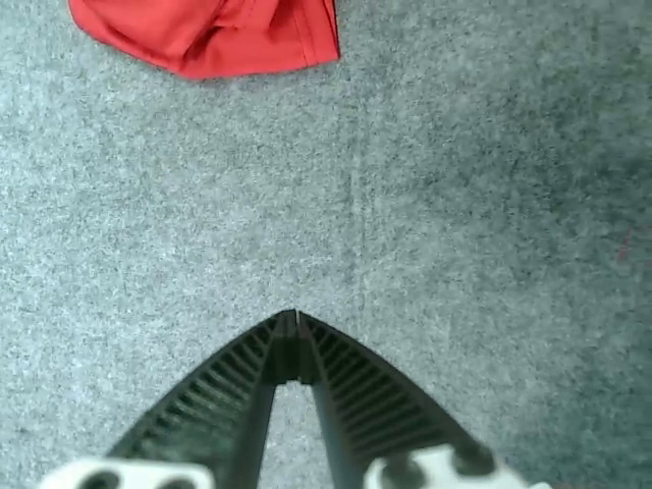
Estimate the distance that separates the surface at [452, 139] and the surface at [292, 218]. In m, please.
About 0.093 m.

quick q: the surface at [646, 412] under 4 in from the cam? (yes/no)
No.

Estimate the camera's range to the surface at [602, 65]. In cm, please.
About 21.4 cm.

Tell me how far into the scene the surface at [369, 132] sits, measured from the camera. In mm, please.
About 240 mm.

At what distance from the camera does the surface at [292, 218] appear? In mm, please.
About 252 mm.

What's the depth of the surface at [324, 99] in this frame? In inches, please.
About 9.6 in.

